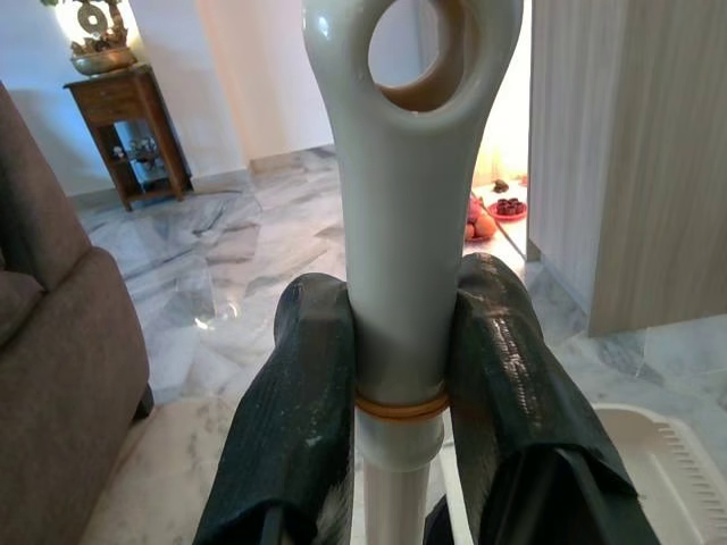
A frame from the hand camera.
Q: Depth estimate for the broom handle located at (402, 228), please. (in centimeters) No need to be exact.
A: 7 centimeters
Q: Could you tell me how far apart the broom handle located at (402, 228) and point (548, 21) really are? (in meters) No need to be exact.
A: 1.23 meters
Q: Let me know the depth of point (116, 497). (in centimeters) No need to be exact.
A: 99 centimeters
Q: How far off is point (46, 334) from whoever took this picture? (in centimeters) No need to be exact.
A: 83 centimeters
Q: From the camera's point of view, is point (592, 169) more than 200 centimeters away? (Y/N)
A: N
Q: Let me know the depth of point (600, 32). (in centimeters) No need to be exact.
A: 89 centimeters
